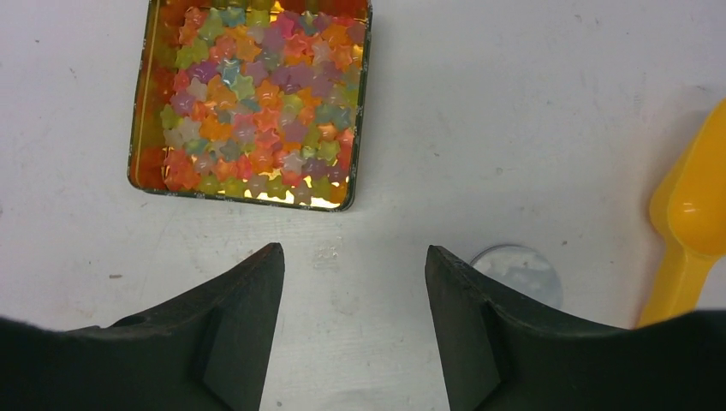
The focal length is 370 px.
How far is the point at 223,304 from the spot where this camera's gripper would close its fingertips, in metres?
0.07

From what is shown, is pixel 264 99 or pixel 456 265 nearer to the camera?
pixel 456 265

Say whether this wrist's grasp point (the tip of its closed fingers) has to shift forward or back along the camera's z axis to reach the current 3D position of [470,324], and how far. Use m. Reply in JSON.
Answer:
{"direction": "back", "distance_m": 0.060}

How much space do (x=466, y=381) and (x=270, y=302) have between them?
0.07 meters

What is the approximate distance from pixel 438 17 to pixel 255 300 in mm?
309

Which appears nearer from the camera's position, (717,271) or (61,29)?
(717,271)

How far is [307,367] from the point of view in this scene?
1.049 ft

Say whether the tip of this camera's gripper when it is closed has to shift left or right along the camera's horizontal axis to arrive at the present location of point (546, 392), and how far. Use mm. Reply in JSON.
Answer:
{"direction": "right", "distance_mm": 32}

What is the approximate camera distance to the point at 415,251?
320 millimetres

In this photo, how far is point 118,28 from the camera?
0.34 meters

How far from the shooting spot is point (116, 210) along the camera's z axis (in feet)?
1.09

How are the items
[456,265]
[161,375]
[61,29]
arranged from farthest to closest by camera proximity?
1. [61,29]
2. [456,265]
3. [161,375]

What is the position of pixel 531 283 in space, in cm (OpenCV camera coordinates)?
(14.1, 6.5, 30.5)

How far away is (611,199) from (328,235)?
0.24 metres

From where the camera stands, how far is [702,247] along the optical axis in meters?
0.27

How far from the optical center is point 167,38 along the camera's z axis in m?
0.30

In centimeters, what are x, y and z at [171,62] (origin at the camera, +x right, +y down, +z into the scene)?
(-16.0, -12.1, 31.2)

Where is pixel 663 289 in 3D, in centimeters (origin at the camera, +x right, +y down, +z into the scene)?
(23.4, 6.5, 28.3)

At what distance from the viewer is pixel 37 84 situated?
33.9 centimetres

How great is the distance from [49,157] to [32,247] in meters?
0.08

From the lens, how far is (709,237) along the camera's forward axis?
0.27 metres

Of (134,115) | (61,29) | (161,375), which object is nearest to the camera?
(161,375)

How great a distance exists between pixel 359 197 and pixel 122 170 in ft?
0.71

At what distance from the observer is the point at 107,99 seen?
33.6 cm

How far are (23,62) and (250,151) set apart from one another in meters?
0.24

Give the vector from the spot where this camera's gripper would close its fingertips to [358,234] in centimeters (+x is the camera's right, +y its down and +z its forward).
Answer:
(0.1, 0.7, 17.3)

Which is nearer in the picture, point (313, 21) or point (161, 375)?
point (161, 375)
